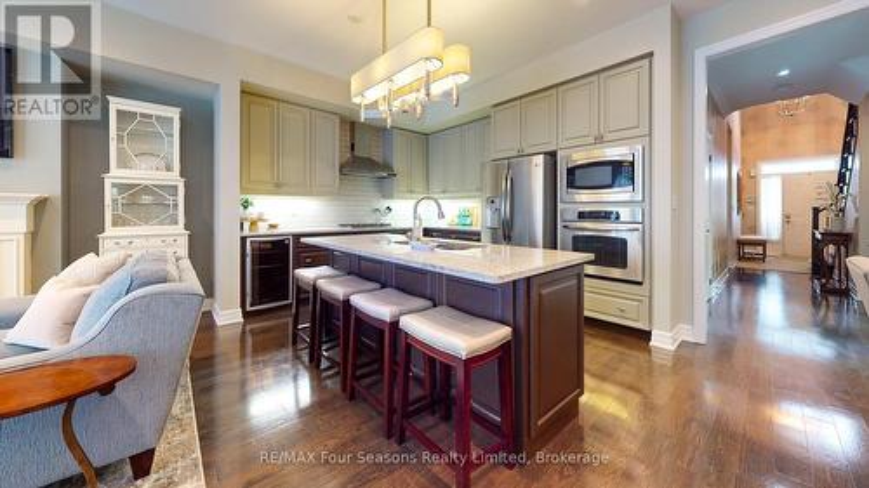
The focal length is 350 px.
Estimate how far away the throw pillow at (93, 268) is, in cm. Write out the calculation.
Opposite edges: (65, 282), (126, 252)
Physical span ~ 36.8 cm
Span in the image = sqrt((126 - 65)**2 + (282 - 252)**2) = 68 px
Distance from the camera = focal length * physical span / span in the image = 350 * 36.8 / 68 = 189.4 cm
